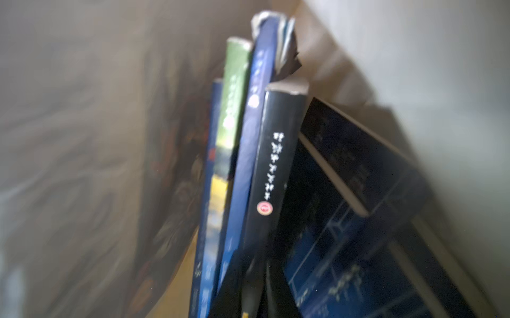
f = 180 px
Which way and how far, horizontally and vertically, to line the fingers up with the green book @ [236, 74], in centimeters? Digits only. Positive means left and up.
(0.7, 8.4)
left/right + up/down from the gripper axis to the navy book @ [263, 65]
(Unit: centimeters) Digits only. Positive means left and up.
(-0.3, 8.7)
